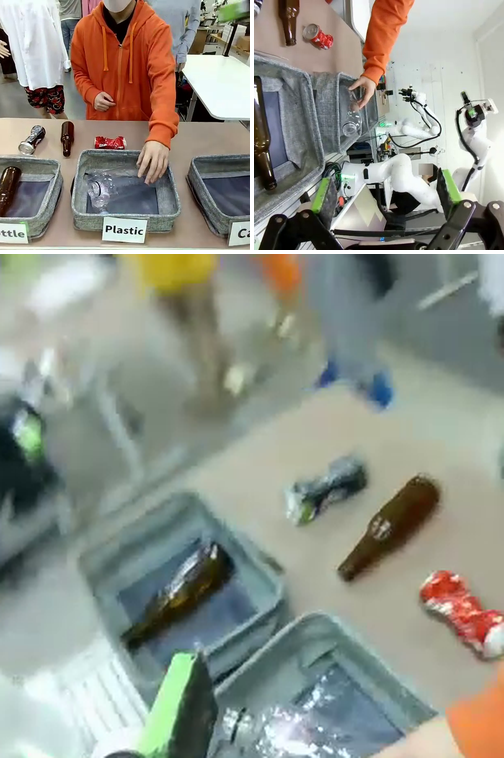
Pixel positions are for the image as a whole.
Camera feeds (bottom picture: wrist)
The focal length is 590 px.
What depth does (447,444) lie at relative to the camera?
2084 mm

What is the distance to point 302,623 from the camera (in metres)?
0.66

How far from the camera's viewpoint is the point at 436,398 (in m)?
2.27

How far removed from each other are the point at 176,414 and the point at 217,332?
17.68 inches

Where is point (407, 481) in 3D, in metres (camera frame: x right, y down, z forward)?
(0.237, -0.038, 0.889)

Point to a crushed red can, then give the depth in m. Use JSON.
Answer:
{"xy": [467, 613], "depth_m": 0.662}

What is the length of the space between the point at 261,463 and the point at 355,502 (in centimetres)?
20.2

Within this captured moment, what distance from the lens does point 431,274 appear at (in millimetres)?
3011

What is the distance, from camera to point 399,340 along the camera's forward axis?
8.636 feet

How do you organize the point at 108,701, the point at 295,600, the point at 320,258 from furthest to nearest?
the point at 320,258 → the point at 108,701 → the point at 295,600

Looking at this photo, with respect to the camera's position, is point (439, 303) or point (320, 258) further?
point (439, 303)

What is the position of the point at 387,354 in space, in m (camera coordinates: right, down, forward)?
(0.600, -0.690, 2.573)

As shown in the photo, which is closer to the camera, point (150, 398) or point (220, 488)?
point (220, 488)

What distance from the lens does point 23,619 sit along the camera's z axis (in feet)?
7.32

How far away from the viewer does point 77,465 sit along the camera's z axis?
2700 mm

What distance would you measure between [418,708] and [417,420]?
180.0 centimetres

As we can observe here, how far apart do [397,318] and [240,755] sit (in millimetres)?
2556

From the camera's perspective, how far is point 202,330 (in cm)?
242.8

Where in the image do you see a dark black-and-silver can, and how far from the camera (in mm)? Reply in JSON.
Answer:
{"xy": [327, 488], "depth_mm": 881}
